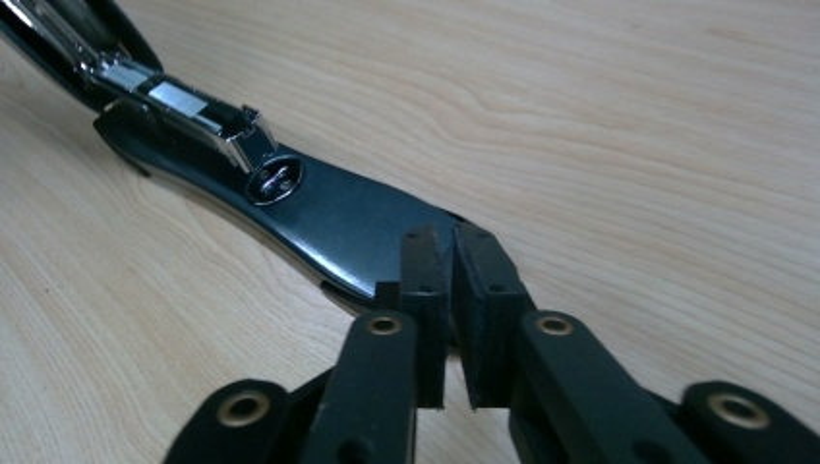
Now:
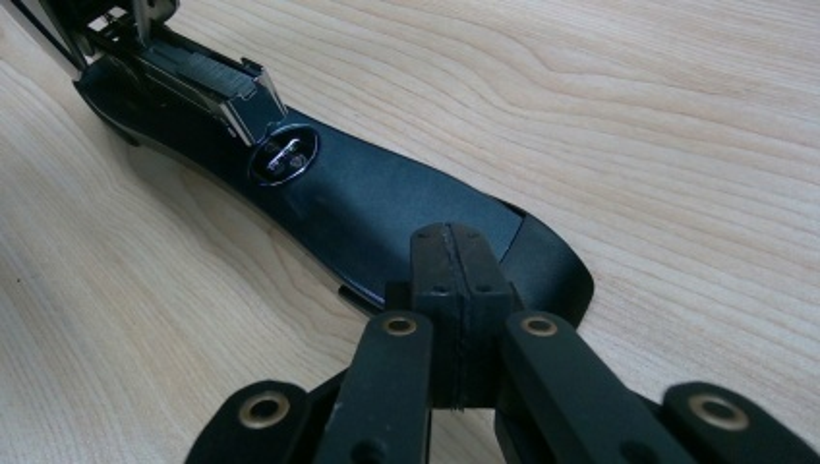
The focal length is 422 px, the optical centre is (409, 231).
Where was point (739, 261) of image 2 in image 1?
[623, 253]
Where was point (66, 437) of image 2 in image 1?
[94, 411]
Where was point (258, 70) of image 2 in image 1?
[255, 114]
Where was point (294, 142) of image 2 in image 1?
[283, 170]
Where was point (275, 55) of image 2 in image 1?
[264, 100]
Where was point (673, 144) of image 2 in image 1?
[580, 166]
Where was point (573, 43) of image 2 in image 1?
[507, 88]
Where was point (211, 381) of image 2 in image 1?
[213, 362]
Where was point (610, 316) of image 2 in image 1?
hidden
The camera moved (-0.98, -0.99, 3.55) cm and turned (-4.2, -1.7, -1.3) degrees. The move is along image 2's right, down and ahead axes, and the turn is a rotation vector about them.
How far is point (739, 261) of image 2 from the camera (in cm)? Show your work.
Match in image 1: (623, 253)
Lens distortion: small
With the camera's turn undone = (623, 253) rotated by (4.2, 1.7, 1.3) degrees = (638, 227)
Parallax in x = 638 - 739 = -101 px
Pixels from centre = 638 - 409 = 229 px
Depth = (focal length * move right - pixels from centre * move ahead) / parallax = (422 * (-0.98) - 229 * 3.55) / (-101) = (-413.56 - 812.95) / (-101) = -1226.51 / (-101) = 12.1 cm
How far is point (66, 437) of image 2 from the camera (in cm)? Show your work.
Match in image 1: (94, 411)
Lens distortion: small
With the camera's turn undone = (94, 411) rotated by (4.2, 1.7, 1.3) degrees = (118, 366)
Parallax in y = 366 - 437 = -71 px
Pixels from centre = 366 - 231 = 135 px
Depth = (focal length * move down - pixels from centre * move ahead) / parallax = (422 * (-0.99) - 135 * 3.55) / (-71) = (-417.78 - 479.25) / (-71) = -897.03 / (-71) = 12.6 cm
